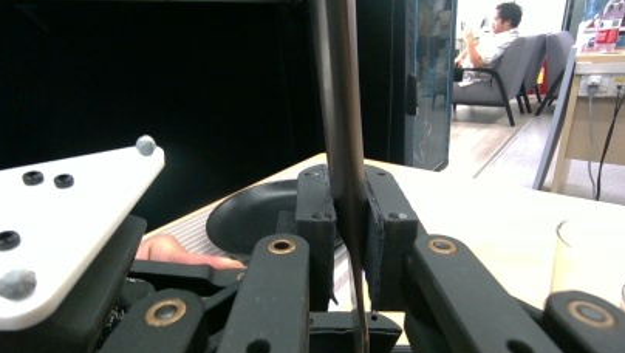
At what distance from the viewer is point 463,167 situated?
226.6cm

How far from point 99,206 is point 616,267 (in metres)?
0.298

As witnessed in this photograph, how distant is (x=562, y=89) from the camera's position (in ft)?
4.514

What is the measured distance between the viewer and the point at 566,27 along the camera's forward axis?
372.9cm

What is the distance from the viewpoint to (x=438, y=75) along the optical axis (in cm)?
179.8

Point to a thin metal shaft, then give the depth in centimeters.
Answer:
[339,104], 7.6 centimeters

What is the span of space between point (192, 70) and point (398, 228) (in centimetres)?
127.3

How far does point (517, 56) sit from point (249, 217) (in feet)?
11.000

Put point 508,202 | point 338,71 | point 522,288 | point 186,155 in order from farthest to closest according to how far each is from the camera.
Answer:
point 186,155 → point 508,202 → point 522,288 → point 338,71

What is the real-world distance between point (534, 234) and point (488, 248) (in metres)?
0.068

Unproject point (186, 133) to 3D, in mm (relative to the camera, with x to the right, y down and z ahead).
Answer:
(-462, -156, 1230)

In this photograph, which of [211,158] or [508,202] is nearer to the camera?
[508,202]

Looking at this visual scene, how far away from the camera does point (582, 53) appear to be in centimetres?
131.4

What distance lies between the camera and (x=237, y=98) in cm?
135.8

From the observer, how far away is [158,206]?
1.200 m

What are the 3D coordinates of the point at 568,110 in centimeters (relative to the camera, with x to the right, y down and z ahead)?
(104.5, -26.9, 135.2)

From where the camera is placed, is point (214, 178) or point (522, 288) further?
point (214, 178)

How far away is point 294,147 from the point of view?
5.415 ft
